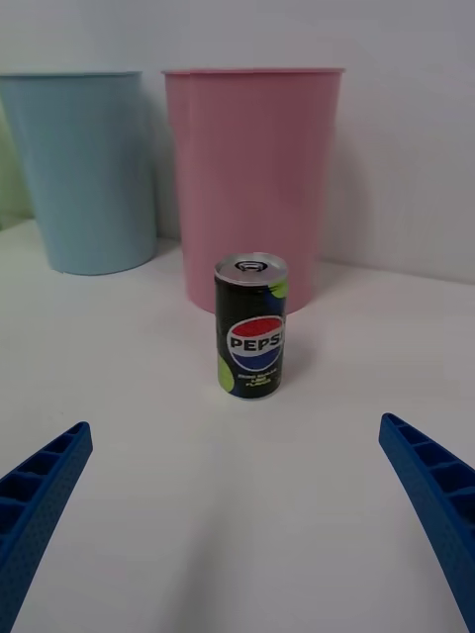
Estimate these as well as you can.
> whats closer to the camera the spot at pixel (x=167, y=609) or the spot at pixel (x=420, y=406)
spot at pixel (x=167, y=609)
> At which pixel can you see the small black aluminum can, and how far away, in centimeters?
(x=251, y=326), 26.8 centimeters
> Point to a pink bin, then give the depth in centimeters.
(x=253, y=178), 33.3 centimeters
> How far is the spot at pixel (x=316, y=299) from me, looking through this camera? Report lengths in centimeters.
44.1
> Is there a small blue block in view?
no
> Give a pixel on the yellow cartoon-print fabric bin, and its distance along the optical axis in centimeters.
yellow cartoon-print fabric bin not visible
